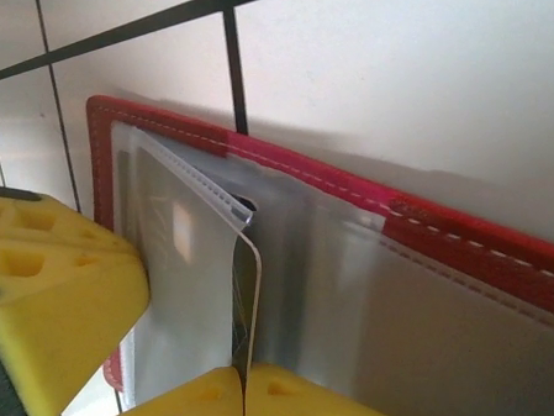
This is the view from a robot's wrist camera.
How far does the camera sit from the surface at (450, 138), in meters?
Approximately 0.071 m.
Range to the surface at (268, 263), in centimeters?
Depth: 9.4 cm.
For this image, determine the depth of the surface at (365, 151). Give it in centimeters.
That's 8.2 cm.
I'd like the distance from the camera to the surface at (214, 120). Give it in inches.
4.2 in.
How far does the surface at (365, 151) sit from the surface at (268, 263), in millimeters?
~29 mm
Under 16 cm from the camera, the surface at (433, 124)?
Yes
